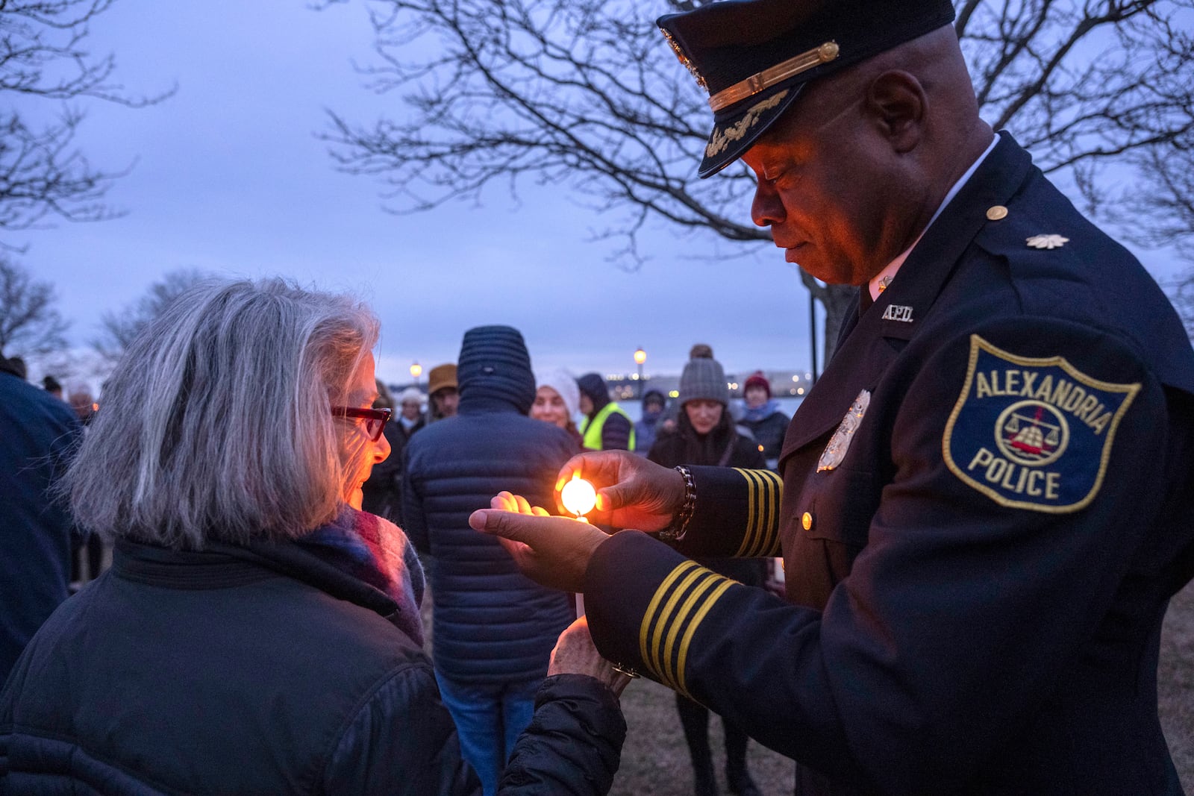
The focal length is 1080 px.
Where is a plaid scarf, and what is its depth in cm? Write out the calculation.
Pixel: (374, 561)
Edges: (332, 521), (422, 620)
Apparent size = √((422 − 332)² + (620 − 521)²) = 134 px
Actual size ≈ 14.1 cm
Distance = focal length × actual size ÷ apparent size = 1080 × 14.1 ÷ 134 = 113.6 cm
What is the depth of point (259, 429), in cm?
103.2
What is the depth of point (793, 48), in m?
1.04
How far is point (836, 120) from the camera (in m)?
1.01
